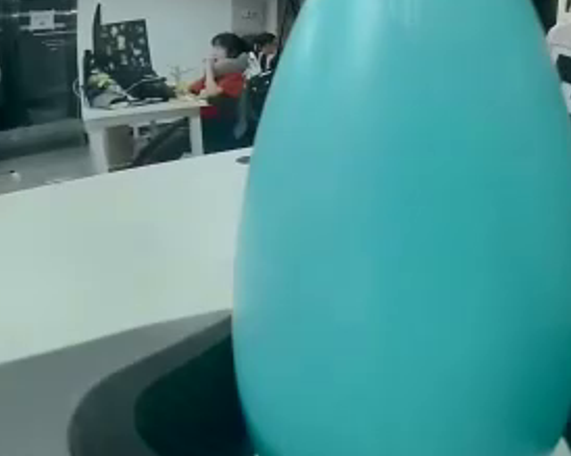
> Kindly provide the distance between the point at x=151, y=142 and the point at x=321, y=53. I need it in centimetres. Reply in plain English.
That's roughly 223.8 centimeters.
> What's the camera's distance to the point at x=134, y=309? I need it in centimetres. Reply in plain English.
I'd say 28.2 centimeters.
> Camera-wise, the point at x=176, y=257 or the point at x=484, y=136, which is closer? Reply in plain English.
I'd say the point at x=484, y=136.
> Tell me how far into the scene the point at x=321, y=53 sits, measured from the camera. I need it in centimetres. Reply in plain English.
Estimated at 5.8 centimeters.
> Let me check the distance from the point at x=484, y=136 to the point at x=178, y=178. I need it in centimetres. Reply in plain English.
~57.6 centimeters
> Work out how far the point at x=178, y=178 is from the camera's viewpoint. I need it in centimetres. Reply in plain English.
57.1 centimeters from the camera.
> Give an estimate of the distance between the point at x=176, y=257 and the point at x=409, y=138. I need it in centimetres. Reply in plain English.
Best guess: 34.0 centimeters.
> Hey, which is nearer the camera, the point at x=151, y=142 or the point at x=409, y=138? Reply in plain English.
That's the point at x=409, y=138.
